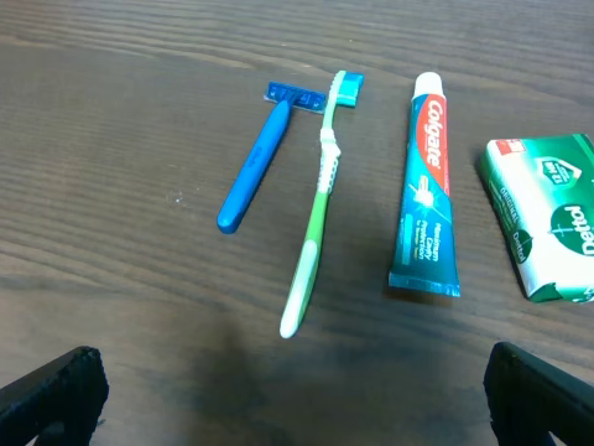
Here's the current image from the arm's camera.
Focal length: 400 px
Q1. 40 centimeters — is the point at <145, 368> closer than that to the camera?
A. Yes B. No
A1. A.

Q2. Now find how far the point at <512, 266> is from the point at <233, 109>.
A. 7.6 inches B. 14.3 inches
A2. A.

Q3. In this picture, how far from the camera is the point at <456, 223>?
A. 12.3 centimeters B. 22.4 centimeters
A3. B.

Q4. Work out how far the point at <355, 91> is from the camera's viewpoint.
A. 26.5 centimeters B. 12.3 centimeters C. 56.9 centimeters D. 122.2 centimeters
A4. A.

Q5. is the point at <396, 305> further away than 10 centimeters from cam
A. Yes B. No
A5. A.

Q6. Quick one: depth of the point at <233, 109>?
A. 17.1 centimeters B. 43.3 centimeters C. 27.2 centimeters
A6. C.

